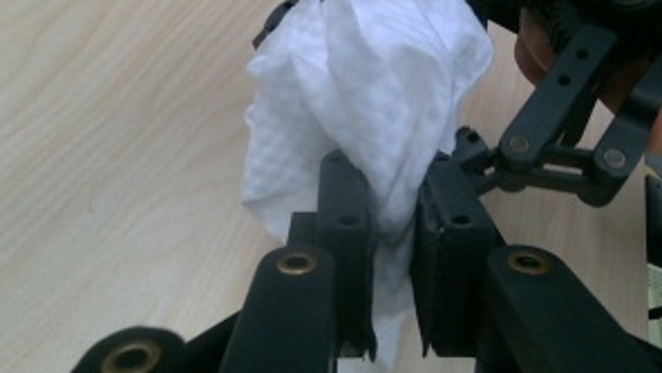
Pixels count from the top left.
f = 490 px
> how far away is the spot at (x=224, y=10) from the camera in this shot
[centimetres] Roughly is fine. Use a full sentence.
From where the picture was taken, the spot at (x=224, y=10) is about 31cm away.
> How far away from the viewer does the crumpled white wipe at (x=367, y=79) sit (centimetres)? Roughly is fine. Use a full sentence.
The crumpled white wipe at (x=367, y=79) lies at roughly 9cm from the camera.
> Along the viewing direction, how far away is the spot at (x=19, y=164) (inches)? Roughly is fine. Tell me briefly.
The spot at (x=19, y=164) is at a depth of 9in.
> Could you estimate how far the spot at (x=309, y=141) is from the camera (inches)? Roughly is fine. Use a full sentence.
The estimated depth of the spot at (x=309, y=141) from the camera is 4in.
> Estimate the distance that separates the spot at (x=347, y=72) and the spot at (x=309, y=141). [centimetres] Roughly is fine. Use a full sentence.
In the real scene, the spot at (x=347, y=72) and the spot at (x=309, y=141) are separated by 2cm, point to point.
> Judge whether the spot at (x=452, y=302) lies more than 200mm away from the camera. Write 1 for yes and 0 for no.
0
